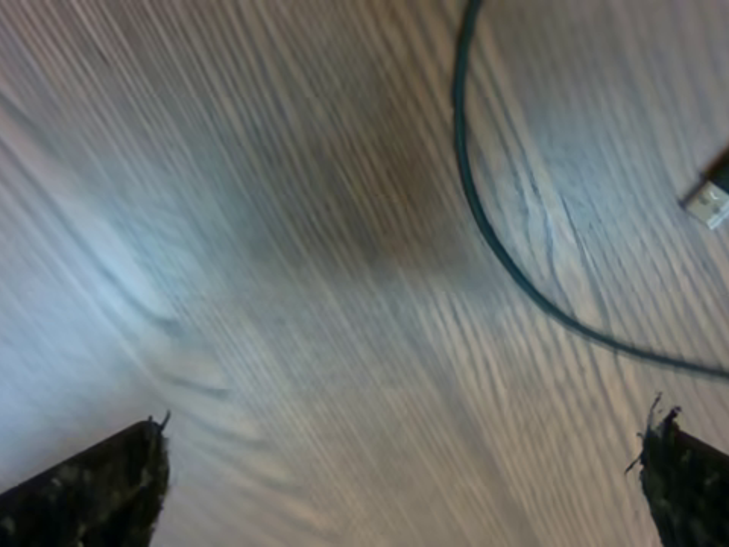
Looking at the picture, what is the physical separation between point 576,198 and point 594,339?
0.205 feet

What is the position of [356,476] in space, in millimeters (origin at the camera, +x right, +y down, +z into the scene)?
(-4, 97, 236)

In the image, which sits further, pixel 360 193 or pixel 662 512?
pixel 360 193

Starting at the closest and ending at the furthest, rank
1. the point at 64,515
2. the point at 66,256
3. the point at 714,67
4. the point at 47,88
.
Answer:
the point at 64,515 → the point at 714,67 → the point at 47,88 → the point at 66,256

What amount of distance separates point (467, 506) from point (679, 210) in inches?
6.55

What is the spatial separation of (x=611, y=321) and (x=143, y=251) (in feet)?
0.639

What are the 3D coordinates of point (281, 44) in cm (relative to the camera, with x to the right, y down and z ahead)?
(-2.9, -8.1, 17.7)

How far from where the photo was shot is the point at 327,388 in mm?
221

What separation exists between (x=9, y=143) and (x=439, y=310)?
17.7 centimetres

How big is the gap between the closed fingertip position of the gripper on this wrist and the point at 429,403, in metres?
0.129

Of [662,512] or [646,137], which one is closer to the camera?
[662,512]

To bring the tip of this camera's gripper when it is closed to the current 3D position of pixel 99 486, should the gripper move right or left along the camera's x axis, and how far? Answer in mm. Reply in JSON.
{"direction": "left", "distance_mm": 49}

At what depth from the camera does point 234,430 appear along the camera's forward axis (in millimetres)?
233

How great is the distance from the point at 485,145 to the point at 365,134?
4.5 cm

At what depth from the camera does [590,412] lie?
0.214 m

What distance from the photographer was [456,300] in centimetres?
20.2

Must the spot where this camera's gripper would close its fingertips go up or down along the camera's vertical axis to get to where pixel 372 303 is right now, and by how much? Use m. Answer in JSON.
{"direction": "up", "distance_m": 0.022}

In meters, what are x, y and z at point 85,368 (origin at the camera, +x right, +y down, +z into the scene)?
(-0.122, 0.042, 0.228)

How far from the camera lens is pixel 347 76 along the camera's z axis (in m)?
0.178

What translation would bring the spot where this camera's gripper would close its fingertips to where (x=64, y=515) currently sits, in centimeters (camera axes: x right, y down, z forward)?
(-5.0, 0.0, -2.2)

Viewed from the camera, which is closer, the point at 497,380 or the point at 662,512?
the point at 662,512

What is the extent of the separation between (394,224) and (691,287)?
12.6cm

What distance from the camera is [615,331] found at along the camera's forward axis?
0.659 feet

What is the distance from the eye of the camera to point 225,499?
0.809 feet

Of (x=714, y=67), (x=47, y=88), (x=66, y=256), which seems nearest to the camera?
(x=714, y=67)

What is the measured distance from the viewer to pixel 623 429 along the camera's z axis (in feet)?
0.709

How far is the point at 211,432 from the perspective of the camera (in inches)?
9.22
